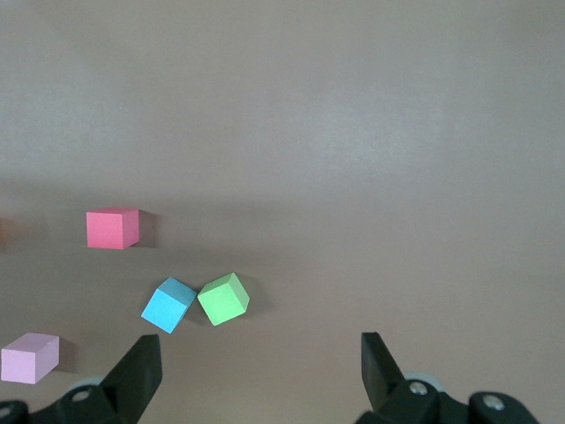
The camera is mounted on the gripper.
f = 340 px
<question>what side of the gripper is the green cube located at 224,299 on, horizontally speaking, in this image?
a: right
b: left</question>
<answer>b: left</answer>
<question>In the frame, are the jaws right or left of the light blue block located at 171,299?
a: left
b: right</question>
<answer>b: right</answer>
